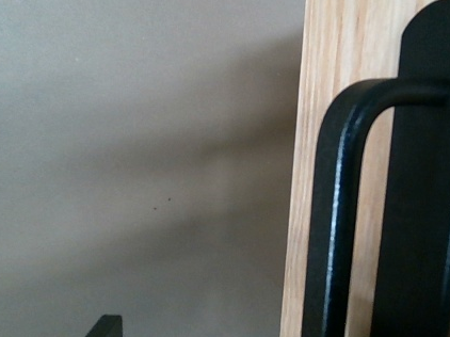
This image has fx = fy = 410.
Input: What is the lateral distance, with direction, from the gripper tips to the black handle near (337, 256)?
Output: 3.5 cm to the right
